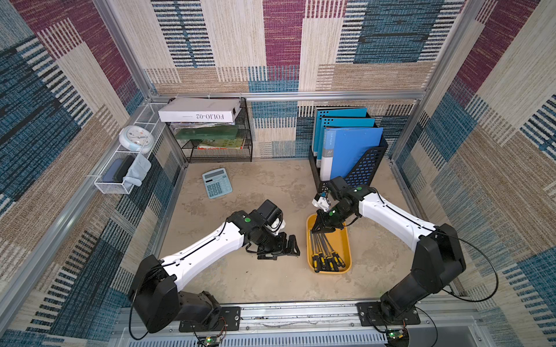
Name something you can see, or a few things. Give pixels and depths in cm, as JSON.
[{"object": "white round clock", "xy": [137, 138], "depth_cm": 76.3}, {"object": "green book on shelf", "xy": [223, 132], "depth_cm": 105.6}, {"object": "black wire desk shelf", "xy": [211, 130], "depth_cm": 102.1}, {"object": "dark blue case in basket", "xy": [118, 168], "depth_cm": 66.5}, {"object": "white folio box", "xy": [208, 109], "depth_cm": 83.9}]
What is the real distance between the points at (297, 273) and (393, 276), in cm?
37.0
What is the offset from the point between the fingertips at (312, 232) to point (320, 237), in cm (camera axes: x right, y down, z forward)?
4.8, 5.0, 11.2
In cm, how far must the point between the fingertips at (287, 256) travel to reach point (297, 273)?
13.3
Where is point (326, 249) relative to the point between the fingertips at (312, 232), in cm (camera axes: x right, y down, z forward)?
6.9, 8.9, 8.1
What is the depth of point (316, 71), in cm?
89.4
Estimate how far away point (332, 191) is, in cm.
72.4
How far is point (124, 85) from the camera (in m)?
0.814
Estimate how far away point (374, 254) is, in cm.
89.0
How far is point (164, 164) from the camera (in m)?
1.082
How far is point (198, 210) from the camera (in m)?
1.025
